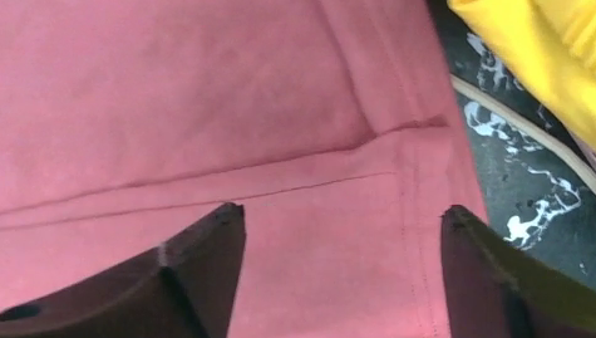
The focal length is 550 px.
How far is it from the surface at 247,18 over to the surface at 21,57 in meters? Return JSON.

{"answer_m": 0.088}

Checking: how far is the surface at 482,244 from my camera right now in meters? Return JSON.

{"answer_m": 0.105}

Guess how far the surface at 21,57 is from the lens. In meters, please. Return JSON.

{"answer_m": 0.223}

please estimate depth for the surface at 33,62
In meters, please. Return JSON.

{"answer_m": 0.223}

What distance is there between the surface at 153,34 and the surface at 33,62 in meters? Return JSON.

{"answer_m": 0.048}

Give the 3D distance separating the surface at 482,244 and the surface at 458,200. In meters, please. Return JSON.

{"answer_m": 0.134}

